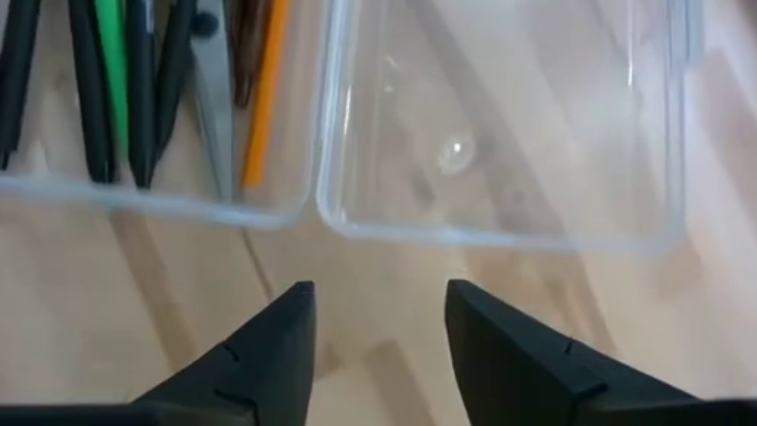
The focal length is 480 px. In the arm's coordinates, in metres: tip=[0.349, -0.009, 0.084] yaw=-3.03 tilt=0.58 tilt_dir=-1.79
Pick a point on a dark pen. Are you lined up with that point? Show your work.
Dark pen: pixel (140, 15)
Going straight down, the gripper lands at: (326, 314)
Offset right in the image ≈ -0.079 m
Offset up in the image ≈ 0.112 m
Image right, in the arm's axes = (cos(yaw), sin(yaw)) = (cos(-3.03), sin(-3.03)) = (-0.994, -0.111)
Image up, in the arm's axes = (-sin(yaw), cos(yaw)) = (0.111, -0.994)
Move = offset right × image right + offset up × image up = -0.079 × (-0.994, -0.111) + 0.112 × (0.111, -0.994) = (0.091, -0.103) m
Target = tip + move = (0.349, -0.009) + (0.091, -0.103) = (0.440, -0.112) m
Length of the move = √(0.091² + (-0.103)²) = 0.137 m
Lined up (within 0.02 m)? 0.137 ≥ 0.02, so no
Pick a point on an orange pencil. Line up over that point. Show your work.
Orange pencil: pixel (262, 118)
Going straight down, the gripper lands at: (326, 314)
Offset right in the image ≈ -0.030 m
Offset up in the image ≈ 0.082 m
Image right, in the arm's axes = (cos(yaw), sin(yaw)) = (cos(-3.03), sin(-3.03)) = (-0.994, -0.111)
Image up, in the arm's axes = (-sin(yaw), cos(yaw)) = (0.111, -0.994)
Move = offset right × image right + offset up × image up = -0.030 × (-0.994, -0.111) + 0.082 × (0.111, -0.994) = (0.039, -0.078) m
Target = tip + move = (0.349, -0.009) + (0.039, -0.078) = (0.388, -0.087) m
Length of the move = √(0.039² + (-0.078)²) = 0.087 m
Lined up before moving (within 0.02 m)? 0.087 ≥ 0.02, so no
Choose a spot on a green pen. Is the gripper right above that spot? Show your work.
Green pen: pixel (111, 18)
Going straight down, the gripper lands at: (326, 314)
Offset right in the image ≈ -0.089 m
Offset up in the image ≈ 0.111 m
Image right, in the arm's axes = (cos(yaw), sin(yaw)) = (cos(-3.03), sin(-3.03)) = (-0.994, -0.111)
Image up, in the arm's axes = (-sin(yaw), cos(yaw)) = (0.111, -0.994)
Move = offset right × image right + offset up × image up = -0.089 × (-0.994, -0.111) + 0.111 × (0.111, -0.994) = (0.101, -0.100) m
Target = tip + move = (0.349, -0.009) + (0.101, -0.100) = (0.450, -0.109) m
Length of the move = √(0.101² + (-0.100)²) = 0.142 m
Lined up (within 0.02 m)? 0.142 ≥ 0.02, so no
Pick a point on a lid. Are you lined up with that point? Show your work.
Lid: pixel (501, 128)
Going straight down, the gripper lands at: (326, 314)
Offset right in the image ≈ 0.087 m
Offset up in the image ≈ 0.092 m
Image right, in the arm's axes = (cos(yaw), sin(yaw)) = (cos(-3.03), sin(-3.03)) = (-0.994, -0.111)
Image up, in the arm's axes = (-sin(yaw), cos(yaw)) = (0.111, -0.994)
Move = offset right × image right + offset up × image up = 0.087 × (-0.994, -0.111) + 0.092 × (0.111, -0.994) = (-0.076, -0.101) m
Target = tip + move = (0.349, -0.009) + (-0.076, -0.101) = (0.273, -0.110) m
Length of the move = √((-0.076)² + (-0.101)²) = 0.126 m
Lined up (within 0.02 m)? 0.126 ≥ 0.02, so no
